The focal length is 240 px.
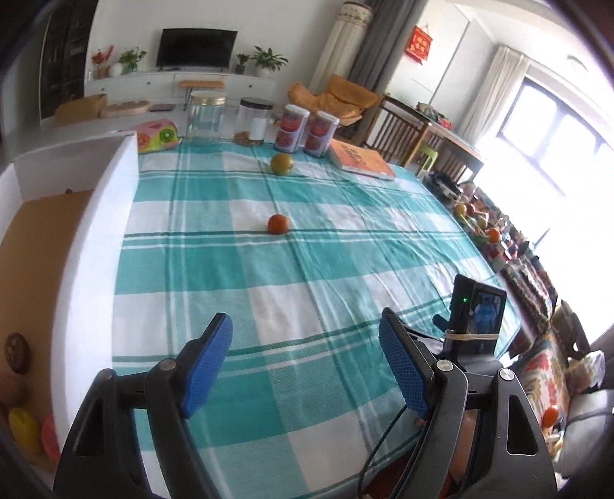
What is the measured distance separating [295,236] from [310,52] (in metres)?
2.930

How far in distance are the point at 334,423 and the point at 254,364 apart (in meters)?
0.106

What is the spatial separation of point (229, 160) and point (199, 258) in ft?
0.899

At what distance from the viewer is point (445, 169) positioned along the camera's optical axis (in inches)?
108.71

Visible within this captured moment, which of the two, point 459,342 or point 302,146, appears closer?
point 459,342

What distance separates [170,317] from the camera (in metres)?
0.223

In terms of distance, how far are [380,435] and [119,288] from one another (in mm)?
347

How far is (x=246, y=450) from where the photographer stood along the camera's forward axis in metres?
0.159

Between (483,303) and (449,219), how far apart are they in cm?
58.7

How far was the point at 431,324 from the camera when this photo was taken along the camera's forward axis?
33.8cm

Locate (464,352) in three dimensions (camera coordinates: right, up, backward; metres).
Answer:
(0.150, -0.092, -0.171)

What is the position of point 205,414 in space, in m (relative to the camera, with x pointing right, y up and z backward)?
(-0.093, -0.151, -0.172)

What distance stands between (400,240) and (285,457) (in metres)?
0.433

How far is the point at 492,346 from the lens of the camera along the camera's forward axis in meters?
0.180

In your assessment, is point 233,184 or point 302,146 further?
point 302,146

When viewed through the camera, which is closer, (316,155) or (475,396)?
(475,396)

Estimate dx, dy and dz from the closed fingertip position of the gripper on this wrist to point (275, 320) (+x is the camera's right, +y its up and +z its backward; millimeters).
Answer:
(-33, -42, -135)

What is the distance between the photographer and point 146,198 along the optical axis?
32.2cm

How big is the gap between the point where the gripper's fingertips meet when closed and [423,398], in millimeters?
80

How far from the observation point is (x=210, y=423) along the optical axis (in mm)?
167

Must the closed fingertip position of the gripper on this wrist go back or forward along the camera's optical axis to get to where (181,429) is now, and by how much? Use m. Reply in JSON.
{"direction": "back", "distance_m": 0.084}

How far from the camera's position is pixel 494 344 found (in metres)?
0.181

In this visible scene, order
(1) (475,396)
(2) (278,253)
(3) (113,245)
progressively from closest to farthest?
(1) (475,396) → (3) (113,245) → (2) (278,253)

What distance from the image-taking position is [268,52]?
75.81 inches

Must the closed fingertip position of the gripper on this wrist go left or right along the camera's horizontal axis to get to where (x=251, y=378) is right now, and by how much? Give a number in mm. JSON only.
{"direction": "left", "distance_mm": 53}

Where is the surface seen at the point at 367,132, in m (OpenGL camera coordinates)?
(0.687, 1.316, -2.260)

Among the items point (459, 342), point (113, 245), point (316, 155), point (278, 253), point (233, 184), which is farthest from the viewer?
point (316, 155)
